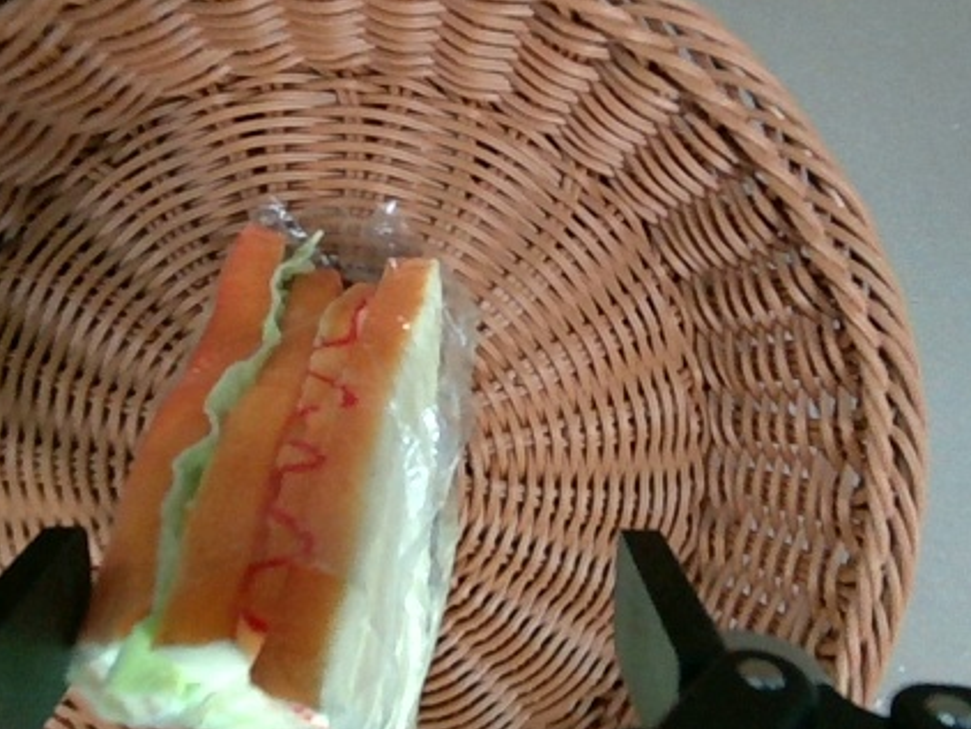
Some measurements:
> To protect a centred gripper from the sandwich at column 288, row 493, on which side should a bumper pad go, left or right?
Left.
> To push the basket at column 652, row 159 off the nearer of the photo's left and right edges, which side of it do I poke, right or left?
Left.
